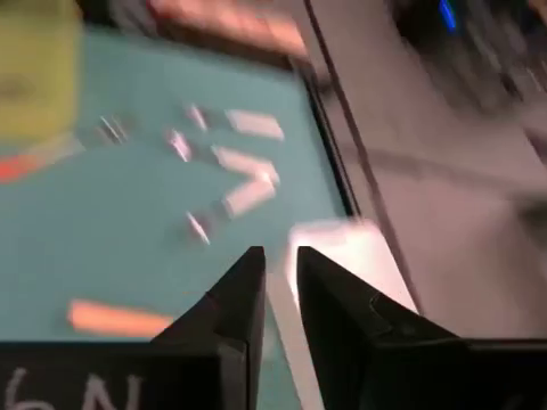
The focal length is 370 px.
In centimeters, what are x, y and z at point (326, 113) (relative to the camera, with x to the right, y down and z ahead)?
(9.0, -15.7, 64.0)

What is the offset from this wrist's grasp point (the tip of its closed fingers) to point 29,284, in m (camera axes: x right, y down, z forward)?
(-0.223, 0.053, 0.208)

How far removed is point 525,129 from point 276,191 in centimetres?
387.4

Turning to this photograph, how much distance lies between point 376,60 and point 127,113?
2760 millimetres

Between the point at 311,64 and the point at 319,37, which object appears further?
the point at 319,37

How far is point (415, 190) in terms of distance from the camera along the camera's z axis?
7.291 feet

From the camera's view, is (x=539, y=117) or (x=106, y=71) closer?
(x=106, y=71)

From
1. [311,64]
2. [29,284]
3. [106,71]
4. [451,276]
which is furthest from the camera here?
[451,276]

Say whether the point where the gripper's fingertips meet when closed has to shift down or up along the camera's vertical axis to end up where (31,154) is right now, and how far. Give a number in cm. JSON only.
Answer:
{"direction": "up", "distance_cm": 7.1}

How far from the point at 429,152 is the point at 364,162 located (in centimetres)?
67.6

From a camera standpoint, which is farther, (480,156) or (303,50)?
(480,156)

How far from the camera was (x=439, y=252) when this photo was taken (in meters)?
2.041

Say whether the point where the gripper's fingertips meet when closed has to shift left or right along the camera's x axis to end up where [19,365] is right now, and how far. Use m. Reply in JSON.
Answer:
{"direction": "left", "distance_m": 0.028}

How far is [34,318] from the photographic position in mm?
308

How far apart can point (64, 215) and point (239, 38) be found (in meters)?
0.430

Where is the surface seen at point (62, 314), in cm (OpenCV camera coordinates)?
(-18.8, 9.8, 31.9)

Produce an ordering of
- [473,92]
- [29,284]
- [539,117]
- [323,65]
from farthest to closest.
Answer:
[539,117] → [473,92] → [323,65] → [29,284]

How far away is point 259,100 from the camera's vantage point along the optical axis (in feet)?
1.927

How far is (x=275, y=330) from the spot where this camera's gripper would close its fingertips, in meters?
0.326

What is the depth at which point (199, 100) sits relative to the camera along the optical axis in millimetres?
525

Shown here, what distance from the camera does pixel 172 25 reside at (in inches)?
22.04

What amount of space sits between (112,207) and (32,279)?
10.4 cm

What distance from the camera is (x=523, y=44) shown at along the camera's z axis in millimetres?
2816

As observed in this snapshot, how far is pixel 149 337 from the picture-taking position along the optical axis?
0.340 meters

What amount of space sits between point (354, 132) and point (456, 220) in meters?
0.808

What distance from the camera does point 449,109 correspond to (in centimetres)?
301.3

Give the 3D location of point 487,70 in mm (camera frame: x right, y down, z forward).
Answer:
(1821, -1152, 3226)
